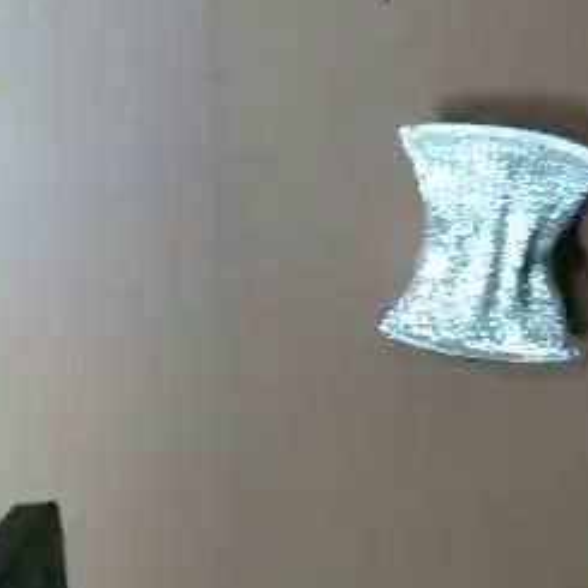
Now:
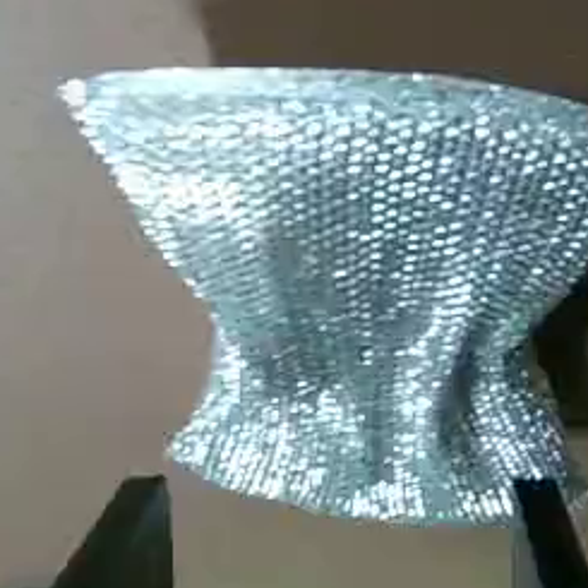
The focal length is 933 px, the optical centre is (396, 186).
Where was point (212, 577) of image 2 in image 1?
[369, 441]
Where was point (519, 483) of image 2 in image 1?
on the gripper
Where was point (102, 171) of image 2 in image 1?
[385, 181]
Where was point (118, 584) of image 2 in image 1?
on the gripper
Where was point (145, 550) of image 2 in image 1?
on the gripper
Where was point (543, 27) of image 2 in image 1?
[563, 131]
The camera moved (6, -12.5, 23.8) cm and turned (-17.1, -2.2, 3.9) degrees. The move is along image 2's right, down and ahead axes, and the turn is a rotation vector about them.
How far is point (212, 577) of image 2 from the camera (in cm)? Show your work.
In image 1: (369, 441)
Lens distortion: small
Corrected for the turn = (369, 441) rotated by (17.1, 2.2, -3.9) degrees = (413, 157)
Parallax in y = 157 - 577 = -420 px
Pixels from centre = 157 - 186 = -29 px
Depth = (focal length · move down - pixels from centre · move ahead) / parallax = (933 · (-12.5) - (-29) · 23.8) / (-420) = (-11662.5 - (-690.2)) / (-420) = -10972.3 / (-420) = 26.1 cm
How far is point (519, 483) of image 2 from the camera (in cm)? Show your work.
In image 1: it moves with the camera, so can't triangulate
Depth by eye ≈ 14.3 cm
